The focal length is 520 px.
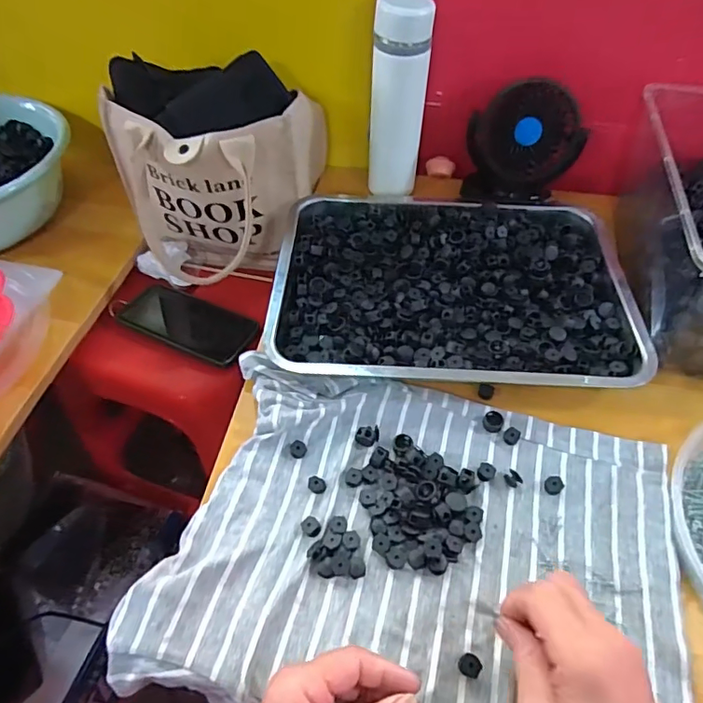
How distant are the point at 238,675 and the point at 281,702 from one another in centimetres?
8.8

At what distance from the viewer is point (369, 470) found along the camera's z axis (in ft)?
1.385

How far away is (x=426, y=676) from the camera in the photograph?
34.1cm

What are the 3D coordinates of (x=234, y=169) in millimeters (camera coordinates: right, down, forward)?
(-121, -188, 537)

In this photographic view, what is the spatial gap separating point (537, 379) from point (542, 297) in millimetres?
110

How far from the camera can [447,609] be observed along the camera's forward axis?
1.201ft

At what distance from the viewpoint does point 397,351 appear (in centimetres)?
48.0

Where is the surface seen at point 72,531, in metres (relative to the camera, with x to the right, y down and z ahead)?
(-0.376, 0.243, 0.702)

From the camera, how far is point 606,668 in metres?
0.269

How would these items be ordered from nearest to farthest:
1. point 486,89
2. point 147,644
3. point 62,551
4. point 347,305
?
point 147,644
point 347,305
point 486,89
point 62,551

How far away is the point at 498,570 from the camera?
38.3 cm

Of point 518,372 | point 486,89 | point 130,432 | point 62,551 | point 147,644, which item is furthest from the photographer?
point 130,432

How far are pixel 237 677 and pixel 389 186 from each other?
0.536 meters

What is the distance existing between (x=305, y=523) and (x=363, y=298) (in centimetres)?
23.3

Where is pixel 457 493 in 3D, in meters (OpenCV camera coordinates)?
(0.083, 0.112, 0.409)

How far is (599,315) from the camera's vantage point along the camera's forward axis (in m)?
0.502

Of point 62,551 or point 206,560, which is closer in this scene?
point 206,560

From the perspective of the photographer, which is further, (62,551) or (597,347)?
(62,551)

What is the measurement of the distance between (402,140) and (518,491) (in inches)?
16.26

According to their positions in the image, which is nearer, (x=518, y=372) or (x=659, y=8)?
(x=518, y=372)

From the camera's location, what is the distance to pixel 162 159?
533 millimetres

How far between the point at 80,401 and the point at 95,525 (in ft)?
0.559

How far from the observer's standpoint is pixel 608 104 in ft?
2.003
